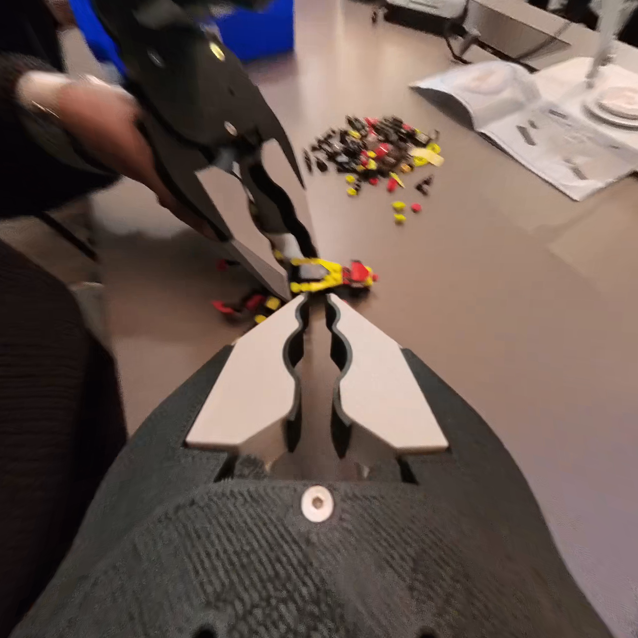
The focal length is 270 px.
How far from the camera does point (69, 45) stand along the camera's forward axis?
46.5 centimetres

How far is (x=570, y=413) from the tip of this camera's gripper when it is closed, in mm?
185

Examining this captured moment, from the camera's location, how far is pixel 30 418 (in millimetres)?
153

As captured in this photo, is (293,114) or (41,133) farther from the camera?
(293,114)

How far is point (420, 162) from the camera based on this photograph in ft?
0.954

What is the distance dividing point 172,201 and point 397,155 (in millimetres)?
230

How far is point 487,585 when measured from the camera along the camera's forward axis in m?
0.041

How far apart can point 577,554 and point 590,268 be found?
0.686 feet

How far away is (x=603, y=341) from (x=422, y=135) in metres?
0.267

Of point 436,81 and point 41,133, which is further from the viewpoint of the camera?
point 436,81

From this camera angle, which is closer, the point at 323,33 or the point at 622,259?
the point at 622,259

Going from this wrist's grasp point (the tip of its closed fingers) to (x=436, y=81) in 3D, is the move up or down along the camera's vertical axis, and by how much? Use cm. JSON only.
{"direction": "up", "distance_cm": 29.4}

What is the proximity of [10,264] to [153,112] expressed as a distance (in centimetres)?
15.7

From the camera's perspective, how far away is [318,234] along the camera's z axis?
0.257m

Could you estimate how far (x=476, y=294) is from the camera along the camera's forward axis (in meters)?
0.220

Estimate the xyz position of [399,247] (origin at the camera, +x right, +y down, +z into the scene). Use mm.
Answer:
(74, -66, 246)

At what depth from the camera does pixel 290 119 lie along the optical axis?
13.51 inches

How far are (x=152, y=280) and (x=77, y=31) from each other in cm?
62.2

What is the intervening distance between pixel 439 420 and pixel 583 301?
0.762 ft

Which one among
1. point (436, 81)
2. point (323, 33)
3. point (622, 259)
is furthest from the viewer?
point (323, 33)

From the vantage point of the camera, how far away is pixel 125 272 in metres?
0.245

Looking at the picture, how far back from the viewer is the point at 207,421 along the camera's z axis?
2.71 inches

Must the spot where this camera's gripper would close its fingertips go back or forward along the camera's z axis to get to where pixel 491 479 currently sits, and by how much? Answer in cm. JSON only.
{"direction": "back", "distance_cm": 9.5}

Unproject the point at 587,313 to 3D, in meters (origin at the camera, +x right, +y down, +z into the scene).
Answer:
(0.209, -0.004, 0.208)

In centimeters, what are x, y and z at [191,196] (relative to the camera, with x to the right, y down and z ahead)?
(-7.2, -7.0, 15.2)

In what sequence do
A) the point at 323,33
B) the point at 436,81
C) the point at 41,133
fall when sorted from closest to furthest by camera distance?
1. the point at 41,133
2. the point at 436,81
3. the point at 323,33

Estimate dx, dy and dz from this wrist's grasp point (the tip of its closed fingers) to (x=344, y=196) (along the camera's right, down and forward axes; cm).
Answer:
(2.7, -11.3, 12.5)
